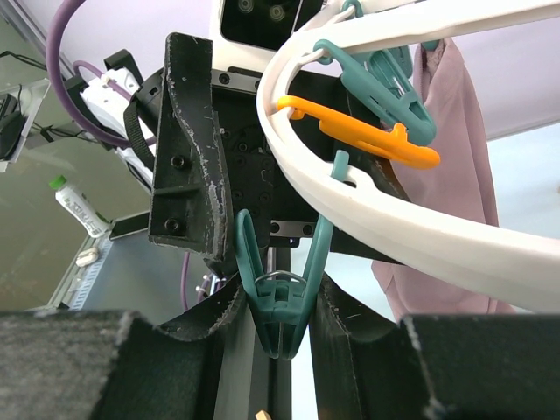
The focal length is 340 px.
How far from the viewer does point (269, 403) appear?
0.49 meters

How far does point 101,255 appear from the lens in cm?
92.7

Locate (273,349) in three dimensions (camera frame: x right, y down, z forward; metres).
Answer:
(-0.005, 0.045, 0.128)

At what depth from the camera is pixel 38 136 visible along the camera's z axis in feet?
2.58

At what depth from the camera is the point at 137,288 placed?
772 millimetres

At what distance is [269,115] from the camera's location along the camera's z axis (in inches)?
5.51

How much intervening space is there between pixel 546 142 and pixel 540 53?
17.0 centimetres

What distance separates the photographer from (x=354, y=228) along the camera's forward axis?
104mm

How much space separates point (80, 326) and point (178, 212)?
12.4 cm

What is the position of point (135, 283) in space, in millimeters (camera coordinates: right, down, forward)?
(-354, 128, 791)

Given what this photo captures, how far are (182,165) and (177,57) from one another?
5.1cm

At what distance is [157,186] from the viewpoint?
15.3cm

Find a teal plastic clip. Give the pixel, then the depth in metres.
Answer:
[278,302], 0.125 metres

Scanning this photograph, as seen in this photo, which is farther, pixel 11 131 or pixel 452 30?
pixel 11 131

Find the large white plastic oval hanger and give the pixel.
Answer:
(394, 237)

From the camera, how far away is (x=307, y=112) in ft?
0.45

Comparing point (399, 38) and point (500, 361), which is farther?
point (399, 38)

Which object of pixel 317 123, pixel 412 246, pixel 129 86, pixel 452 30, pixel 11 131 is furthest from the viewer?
pixel 11 131

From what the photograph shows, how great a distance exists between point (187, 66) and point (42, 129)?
2.734 feet
